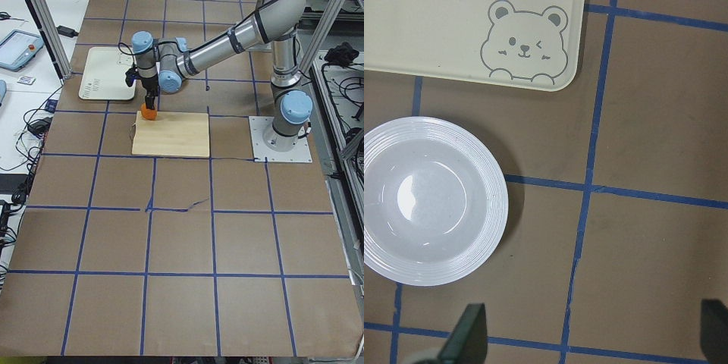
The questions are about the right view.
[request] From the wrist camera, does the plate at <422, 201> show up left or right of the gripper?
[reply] left
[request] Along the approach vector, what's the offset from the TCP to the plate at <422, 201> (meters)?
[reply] roughly 0.322 m
